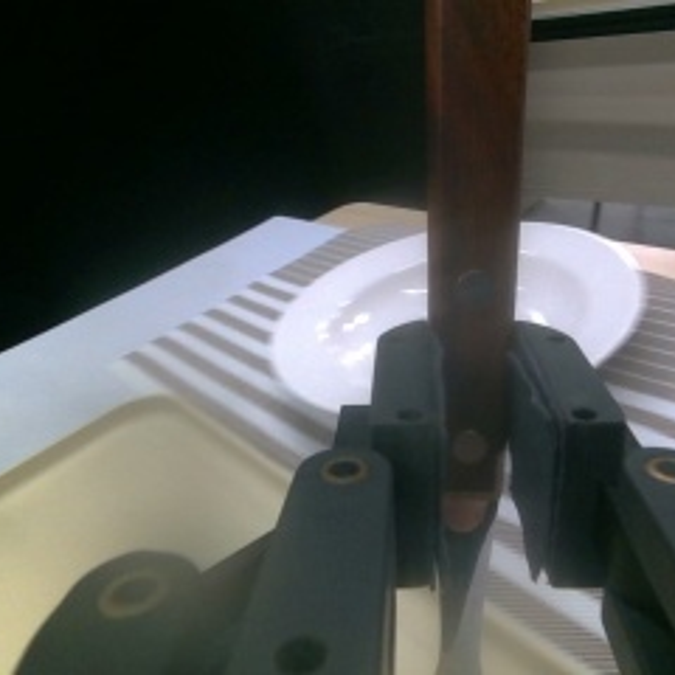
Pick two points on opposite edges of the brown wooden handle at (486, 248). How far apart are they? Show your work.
Actual size ≈ 1.1 cm
Edges: (431, 248), (516, 248)
Size in pixels = 516 − 431 = 85 px
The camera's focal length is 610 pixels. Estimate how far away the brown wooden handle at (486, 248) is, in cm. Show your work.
Depth = focal length × actual size ÷ size in pixels = 610 × 1.1 ÷ 85 = 7.9 cm
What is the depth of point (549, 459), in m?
0.072
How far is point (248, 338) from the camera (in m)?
0.433
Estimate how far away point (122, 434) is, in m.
0.361
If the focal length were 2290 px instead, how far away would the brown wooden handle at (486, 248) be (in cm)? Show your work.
Depth = focal length × actual size ÷ size in pixels = 2290 × 1.1 ÷ 85 = 29.6 cm
